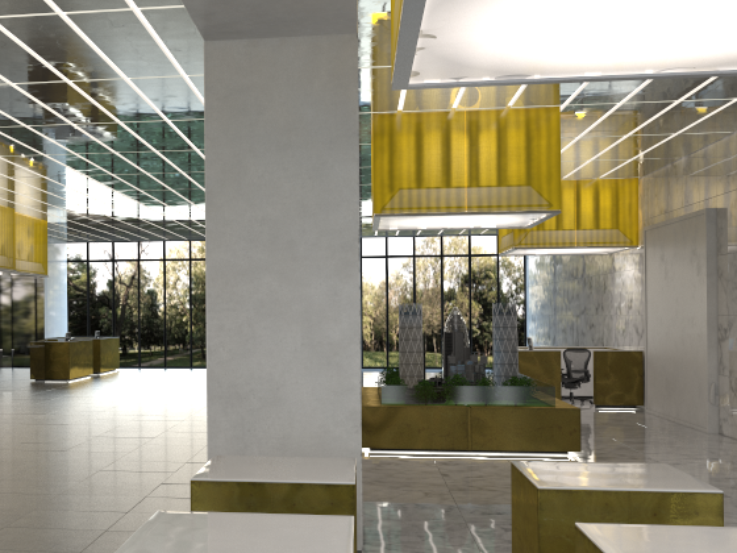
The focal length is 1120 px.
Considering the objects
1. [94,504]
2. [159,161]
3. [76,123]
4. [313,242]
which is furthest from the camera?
[159,161]

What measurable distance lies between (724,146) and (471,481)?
34.5 feet

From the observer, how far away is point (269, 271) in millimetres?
11867

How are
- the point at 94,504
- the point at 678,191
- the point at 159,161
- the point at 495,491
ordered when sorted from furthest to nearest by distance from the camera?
the point at 678,191
the point at 159,161
the point at 495,491
the point at 94,504

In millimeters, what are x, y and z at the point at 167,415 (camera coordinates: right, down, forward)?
(-4869, 3384, 26933)

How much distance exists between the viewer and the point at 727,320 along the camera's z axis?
23.9m

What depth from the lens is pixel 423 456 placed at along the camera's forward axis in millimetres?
19834

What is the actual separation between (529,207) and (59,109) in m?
8.05

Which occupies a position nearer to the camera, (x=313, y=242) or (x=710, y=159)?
(x=313, y=242)

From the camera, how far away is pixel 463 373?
22245mm

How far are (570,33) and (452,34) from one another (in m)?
0.72

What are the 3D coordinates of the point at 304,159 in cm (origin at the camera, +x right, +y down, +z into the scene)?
(-68, -122, 1191)

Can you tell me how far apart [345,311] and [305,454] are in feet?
5.11

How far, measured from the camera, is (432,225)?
22.4m

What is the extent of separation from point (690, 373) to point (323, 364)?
15.7m

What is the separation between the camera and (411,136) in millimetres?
19845

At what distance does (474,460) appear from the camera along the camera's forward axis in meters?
19.4

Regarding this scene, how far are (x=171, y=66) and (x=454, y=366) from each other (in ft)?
30.9

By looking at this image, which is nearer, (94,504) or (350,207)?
(350,207)

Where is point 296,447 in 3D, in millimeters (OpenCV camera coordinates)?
(-764, 1787, 11810)

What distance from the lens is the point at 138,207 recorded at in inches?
1385

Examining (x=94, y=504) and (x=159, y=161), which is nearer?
(x=94, y=504)

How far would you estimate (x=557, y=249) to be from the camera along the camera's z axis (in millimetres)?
31527
